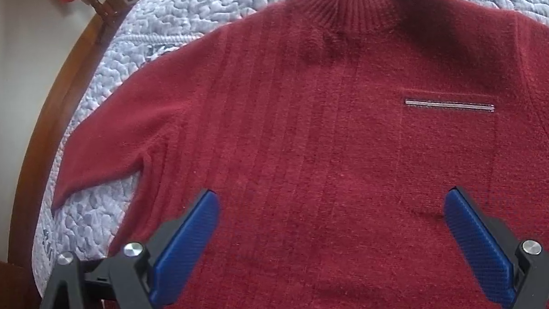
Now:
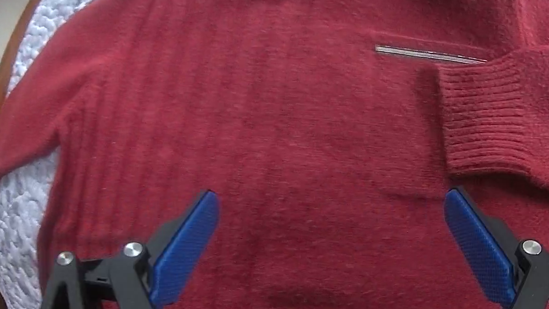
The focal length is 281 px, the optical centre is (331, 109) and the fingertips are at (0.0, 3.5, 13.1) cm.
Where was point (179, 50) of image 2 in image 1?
[250, 102]
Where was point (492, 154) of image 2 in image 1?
[500, 180]
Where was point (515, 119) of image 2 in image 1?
[520, 150]
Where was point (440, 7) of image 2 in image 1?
[454, 64]
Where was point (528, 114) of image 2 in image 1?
[532, 145]
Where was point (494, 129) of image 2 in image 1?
[501, 160]
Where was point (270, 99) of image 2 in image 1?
[325, 142]
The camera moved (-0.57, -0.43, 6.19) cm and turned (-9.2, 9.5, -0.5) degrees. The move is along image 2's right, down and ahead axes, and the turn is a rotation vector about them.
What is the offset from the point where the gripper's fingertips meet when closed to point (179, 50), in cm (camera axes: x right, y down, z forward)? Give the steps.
Match in image 1: (250, 102)
Lens distortion: too large to triangulate
Depth by eye ≈ 19.8 cm
Right of the camera ≈ -12.1 cm
Down from the camera ≈ -4.7 cm
Offset = (right, down, depth) - fingertips = (-12.1, -4.7, 19.8) - (0.0, 3.5, 13.1) = (-12.1, -8.2, 6.7) cm
If I closed now, would that point be between the fingertips? no
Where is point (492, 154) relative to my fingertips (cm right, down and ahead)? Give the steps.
Match in image 1: (500, 180)
Lens distortion: too large to triangulate
Depth by eye ≈ 16.4 cm
Right of the camera ≈ 10.7 cm
Down from the camera ≈ 3.0 cm
Offset = (right, down, depth) - fingertips = (10.7, 3.0, 16.4) - (0.0, 3.5, 13.1) = (10.7, -0.5, 3.3) cm
If I closed now, would that point be between the fingertips? no
